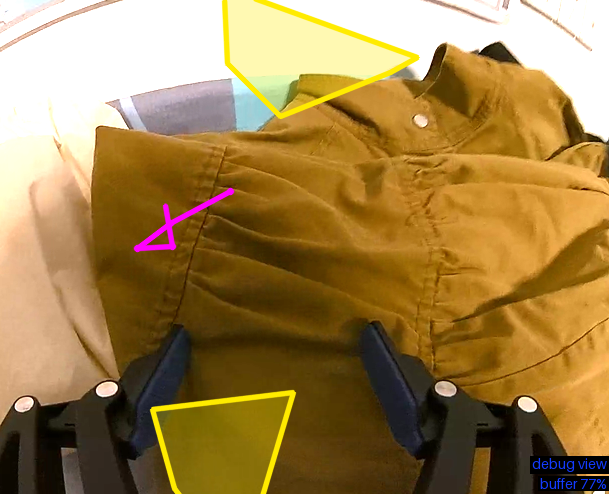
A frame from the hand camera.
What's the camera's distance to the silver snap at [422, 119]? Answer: Roughly 21.9 cm.
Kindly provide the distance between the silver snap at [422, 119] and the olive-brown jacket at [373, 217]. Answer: Roughly 12.8 cm.
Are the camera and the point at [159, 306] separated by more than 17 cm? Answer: No.
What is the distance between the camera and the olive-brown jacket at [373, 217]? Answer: Roughly 14.8 cm.
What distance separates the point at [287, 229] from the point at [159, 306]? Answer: Roughly 6.4 cm.
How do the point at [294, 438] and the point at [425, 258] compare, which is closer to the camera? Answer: The point at [294, 438].
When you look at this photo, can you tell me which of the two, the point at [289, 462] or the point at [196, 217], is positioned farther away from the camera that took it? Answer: The point at [196, 217].
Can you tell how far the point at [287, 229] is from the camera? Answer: Roughly 12.9 cm.
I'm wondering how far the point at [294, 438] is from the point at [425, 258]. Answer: Roughly 10.0 cm.
